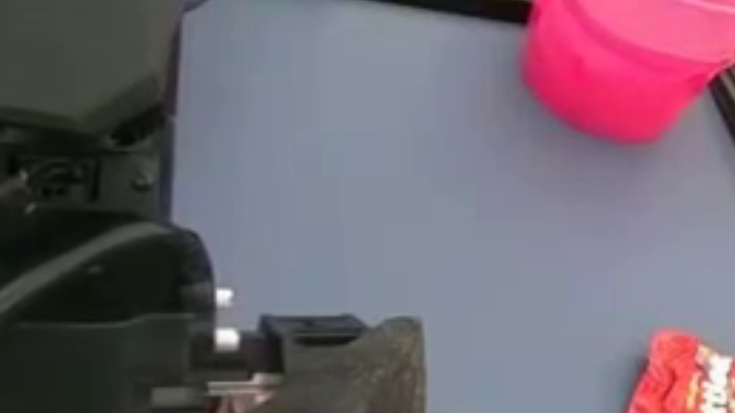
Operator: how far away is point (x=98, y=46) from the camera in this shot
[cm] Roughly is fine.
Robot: about 17 cm
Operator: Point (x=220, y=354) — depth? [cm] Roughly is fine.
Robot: about 27 cm
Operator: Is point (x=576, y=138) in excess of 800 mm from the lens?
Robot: no
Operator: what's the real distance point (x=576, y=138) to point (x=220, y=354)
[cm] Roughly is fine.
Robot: about 33 cm
